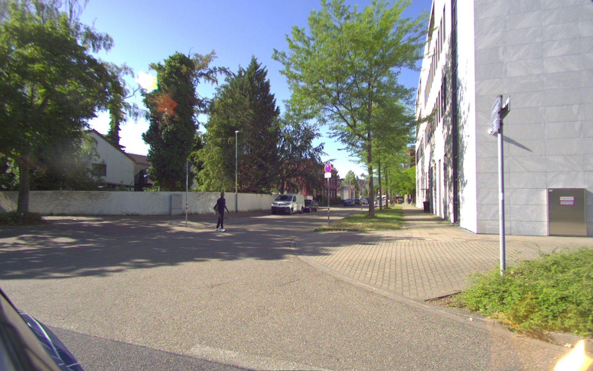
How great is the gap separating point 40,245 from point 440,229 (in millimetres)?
15592

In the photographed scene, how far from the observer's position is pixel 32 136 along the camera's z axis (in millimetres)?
13596

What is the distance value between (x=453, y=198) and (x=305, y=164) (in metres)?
21.1

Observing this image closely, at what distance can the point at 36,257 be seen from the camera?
25.5 feet

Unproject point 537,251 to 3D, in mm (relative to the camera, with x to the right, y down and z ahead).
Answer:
(6020, 1598, 7566)

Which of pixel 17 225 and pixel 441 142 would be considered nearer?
pixel 17 225

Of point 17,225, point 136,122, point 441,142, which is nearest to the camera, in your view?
point 17,225

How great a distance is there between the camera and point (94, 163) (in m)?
33.6

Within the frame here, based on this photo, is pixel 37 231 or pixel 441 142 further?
pixel 441 142

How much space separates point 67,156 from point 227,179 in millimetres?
13424

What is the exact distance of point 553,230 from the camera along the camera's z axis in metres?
11.1

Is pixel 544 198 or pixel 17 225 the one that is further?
pixel 17 225

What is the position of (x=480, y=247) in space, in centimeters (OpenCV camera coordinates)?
(509, 166, 834)

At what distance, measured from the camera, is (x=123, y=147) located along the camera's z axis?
136ft

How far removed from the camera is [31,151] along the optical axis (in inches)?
514

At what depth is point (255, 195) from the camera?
3112cm

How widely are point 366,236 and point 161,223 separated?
10881mm

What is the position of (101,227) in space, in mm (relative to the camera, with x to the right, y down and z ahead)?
(-8979, 1976, 14532)

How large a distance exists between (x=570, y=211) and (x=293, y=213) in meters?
20.7

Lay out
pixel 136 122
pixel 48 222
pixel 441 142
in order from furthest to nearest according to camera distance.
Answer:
pixel 136 122 > pixel 441 142 > pixel 48 222

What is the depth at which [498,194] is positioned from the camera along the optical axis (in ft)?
38.6

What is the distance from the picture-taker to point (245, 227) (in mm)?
16808

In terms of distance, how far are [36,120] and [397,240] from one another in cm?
1477
